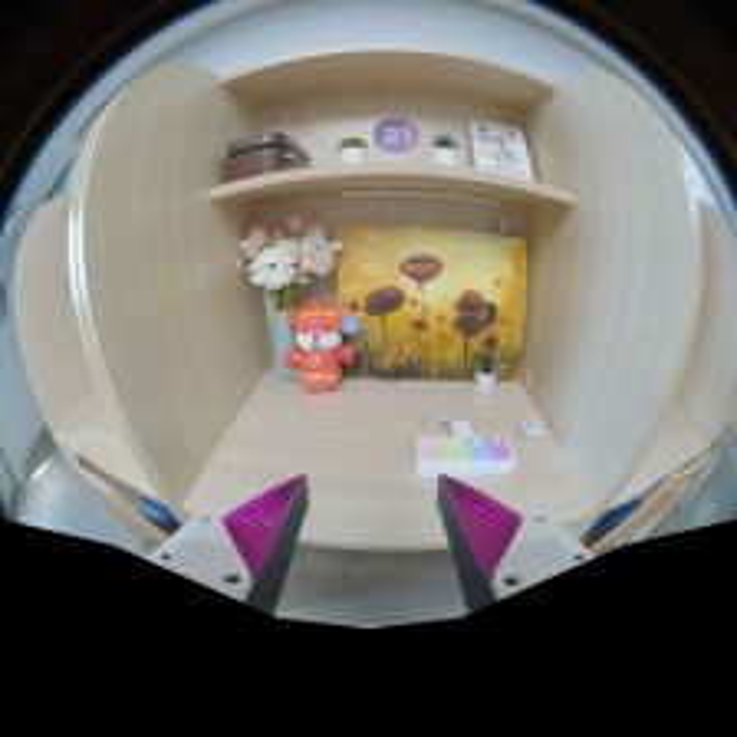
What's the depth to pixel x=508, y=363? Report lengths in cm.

73.1 centimeters, roughly.

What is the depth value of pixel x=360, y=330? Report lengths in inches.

Close to 28.4 inches.

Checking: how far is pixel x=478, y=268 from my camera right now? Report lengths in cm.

The depth is 66.3 centimeters.

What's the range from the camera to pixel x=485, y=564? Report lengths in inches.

About 2.9 inches.

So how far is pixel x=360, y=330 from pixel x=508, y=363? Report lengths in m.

It's about 0.415 meters.

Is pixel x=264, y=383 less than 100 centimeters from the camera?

Yes.

